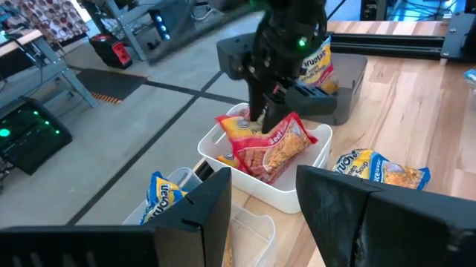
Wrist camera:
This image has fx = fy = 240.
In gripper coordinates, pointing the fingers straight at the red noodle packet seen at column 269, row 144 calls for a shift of 34 millimetres to the right and 86 millimetres down.
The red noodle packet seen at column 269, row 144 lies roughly 267 millimetres from the fingertips.
